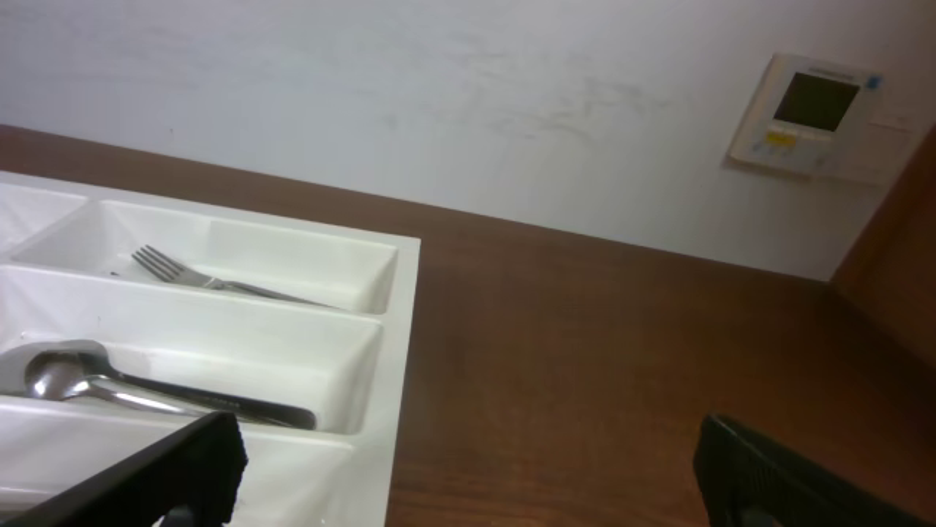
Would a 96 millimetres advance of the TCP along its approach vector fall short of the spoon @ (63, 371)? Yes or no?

yes

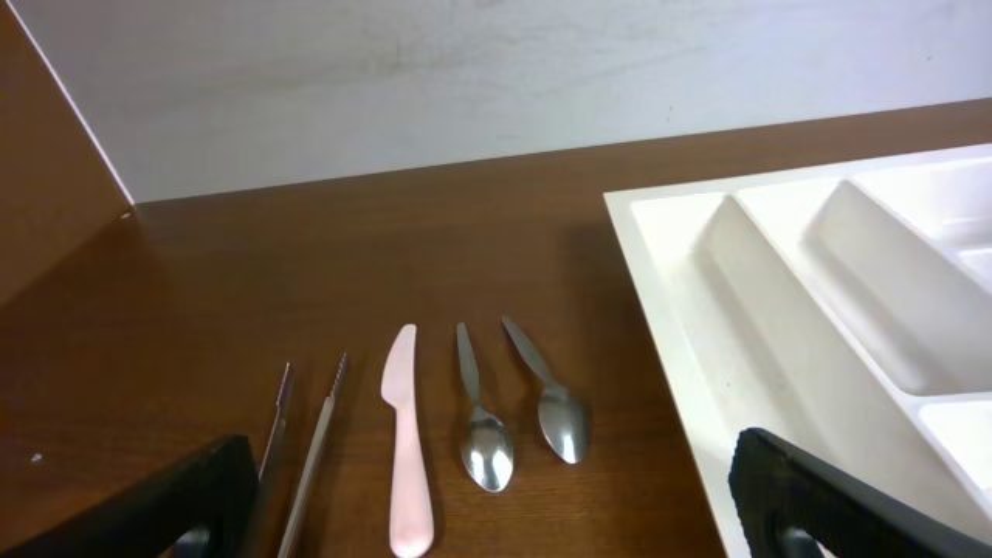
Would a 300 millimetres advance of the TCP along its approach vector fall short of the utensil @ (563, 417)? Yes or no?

no

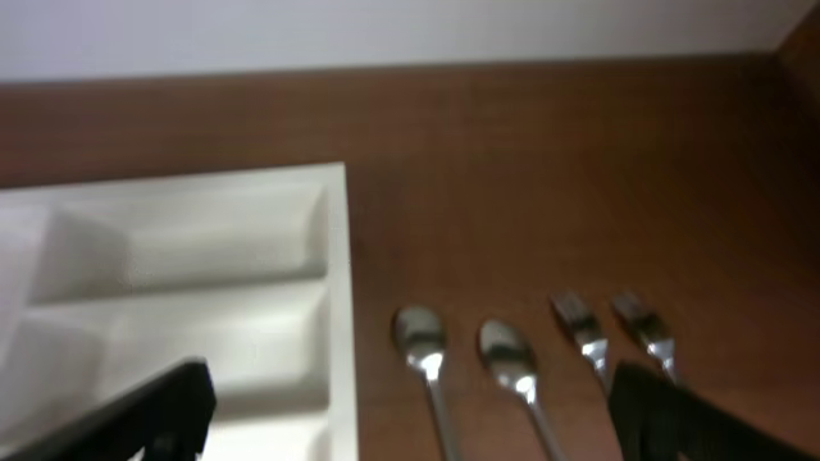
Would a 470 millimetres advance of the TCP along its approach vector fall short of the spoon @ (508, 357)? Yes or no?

no

